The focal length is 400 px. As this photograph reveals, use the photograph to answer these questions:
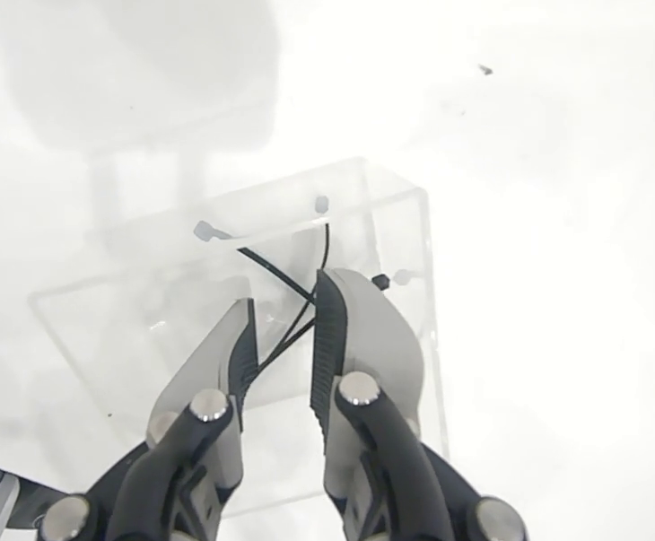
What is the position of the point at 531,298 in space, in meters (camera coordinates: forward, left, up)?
(0.161, -0.076, -0.012)

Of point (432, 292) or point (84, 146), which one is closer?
point (84, 146)

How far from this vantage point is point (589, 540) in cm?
23.8

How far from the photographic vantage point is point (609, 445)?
206 millimetres

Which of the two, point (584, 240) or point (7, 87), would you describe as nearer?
point (7, 87)

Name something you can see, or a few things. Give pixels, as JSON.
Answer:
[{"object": "clear box", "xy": [394, 230]}, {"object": "black zip tie", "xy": [273, 270]}]

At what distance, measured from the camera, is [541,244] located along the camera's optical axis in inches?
5.98

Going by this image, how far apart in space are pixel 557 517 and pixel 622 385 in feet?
0.29

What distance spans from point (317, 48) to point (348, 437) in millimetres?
99

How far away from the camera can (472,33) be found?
12.0 cm

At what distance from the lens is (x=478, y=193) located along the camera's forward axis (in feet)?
0.46

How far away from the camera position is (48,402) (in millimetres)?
136

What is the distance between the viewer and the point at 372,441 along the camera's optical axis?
7.5 cm

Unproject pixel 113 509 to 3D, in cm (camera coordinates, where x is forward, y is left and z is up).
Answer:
(6.6, 3.9, -4.4)

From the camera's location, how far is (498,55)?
0.406 ft

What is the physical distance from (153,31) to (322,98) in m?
0.05

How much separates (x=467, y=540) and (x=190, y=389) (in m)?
0.06

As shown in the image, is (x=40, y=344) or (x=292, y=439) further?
(x=292, y=439)
